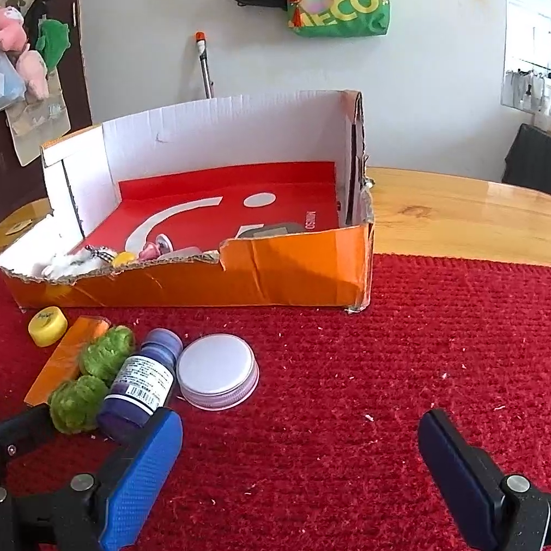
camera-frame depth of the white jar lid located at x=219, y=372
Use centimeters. about 15 centimeters
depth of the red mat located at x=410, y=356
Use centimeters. about 17 centimeters
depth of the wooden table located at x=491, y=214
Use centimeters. about 31 centimeters
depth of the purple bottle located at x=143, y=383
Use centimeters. about 13 centimeters
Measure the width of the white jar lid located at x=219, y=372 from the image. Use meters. about 0.04 meters
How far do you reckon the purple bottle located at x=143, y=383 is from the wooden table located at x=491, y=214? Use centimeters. about 36 centimeters
